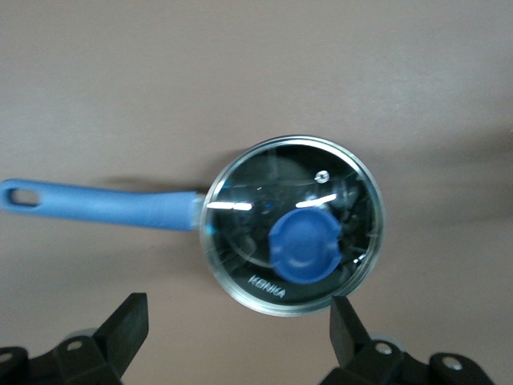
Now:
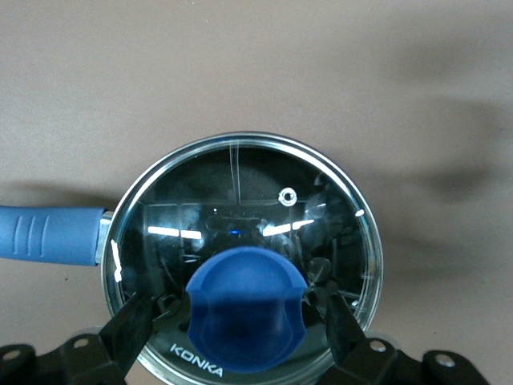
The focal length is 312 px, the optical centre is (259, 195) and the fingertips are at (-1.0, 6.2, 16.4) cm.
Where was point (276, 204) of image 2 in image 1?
[314, 183]
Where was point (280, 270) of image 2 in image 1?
[325, 221]
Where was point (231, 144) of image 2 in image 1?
[282, 144]
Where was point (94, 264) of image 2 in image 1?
[190, 229]
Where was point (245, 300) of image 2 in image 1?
[305, 239]
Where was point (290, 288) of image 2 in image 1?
[331, 230]
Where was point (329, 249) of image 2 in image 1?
[348, 214]
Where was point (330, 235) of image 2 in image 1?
[349, 204]
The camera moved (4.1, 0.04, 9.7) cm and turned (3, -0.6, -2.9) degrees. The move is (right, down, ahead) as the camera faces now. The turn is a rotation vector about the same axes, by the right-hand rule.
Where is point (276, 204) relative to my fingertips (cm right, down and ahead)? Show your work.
Match in image 1: (314, 183)
Lens distortion: small
With the camera's turn undone = (314, 183) rotated by (-3, 0.6, 2.9) degrees = (317, 202)
Parallax in x = 317 - 276 = 41 px
Pixels from centre = 317 - 259 = 58 px
Depth = (focal length * move right - pixels from centre * move ahead) / parallax = (312 * 4.1 - 58 * 9.7) / 41 = (1279.2 - 562.6) / 41 = 716.6 / 41 = 17.5 cm
Right of the camera = (x - centre x) * depth / focal length = (276 - 259) * 17.5 / 312 = 1.0 cm
Down from the camera = (y - centre y) * depth / focal length = (204 - 195) * 17.5 / 312 = 0.5 cm
From the fingertips = (right, down, depth) - fingertips = (1.0, 0.5, 17.5) - (-1.0, 6.2, 16.4) = (2.0, -5.7, 1.1) cm
Between the fingers? no
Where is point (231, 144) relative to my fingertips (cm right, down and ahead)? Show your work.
Match in image 1: (282, 144)
Lens distortion: small
With the camera's turn undone = (282, 144) rotated by (-3, 0.6, 2.9) degrees = (287, 162)
Parallax in x = 287 - 231 = 56 px
Pixels from centre = 287 - 259 = 28 px
Depth = (focal length * move right - pixels from centre * move ahead) / parallax = (312 * 4.1 - 28 * 9.7) / 56 = (1279.2 - 271.6) / 56 = 1007.6 / 56 = 18.0 cm
Right of the camera = (x - centre x) * depth / focal length = (231 - 259) * 18.0 / 312 = -1.6 cm
Down from the camera = (y - centre y) * depth / focal length = (144 - 195) * 18.0 / 312 = -2.9 cm
From the fingertips = (right, down, depth) - fingertips = (-1.6, -2.9, 18.0) - (-1.0, 6.2, 16.4) = (-0.6, -9.1, 1.6) cm
Between the fingers? no
